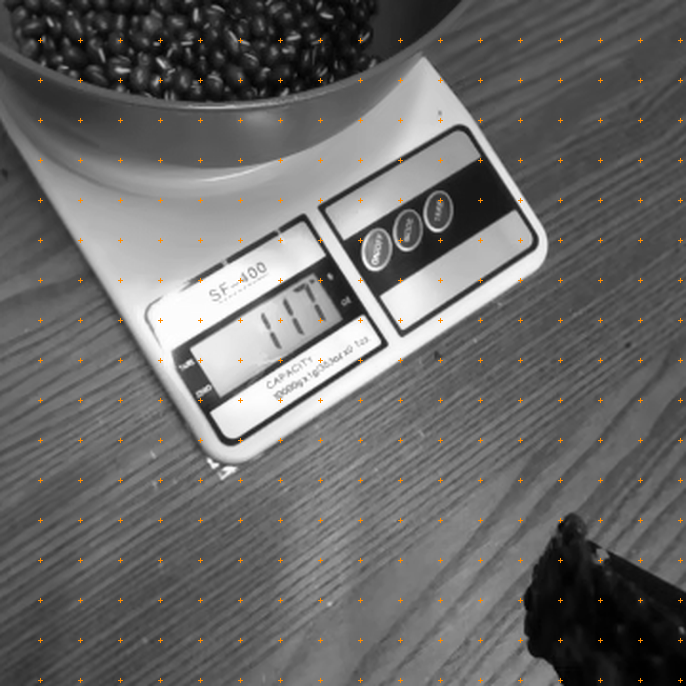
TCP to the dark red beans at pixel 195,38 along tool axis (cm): 14.6
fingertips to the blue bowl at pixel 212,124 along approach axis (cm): 8.6
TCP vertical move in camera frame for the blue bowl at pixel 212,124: up
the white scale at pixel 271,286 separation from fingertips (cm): 13.5
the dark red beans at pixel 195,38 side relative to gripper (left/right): left
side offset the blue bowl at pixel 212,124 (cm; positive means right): -0.9
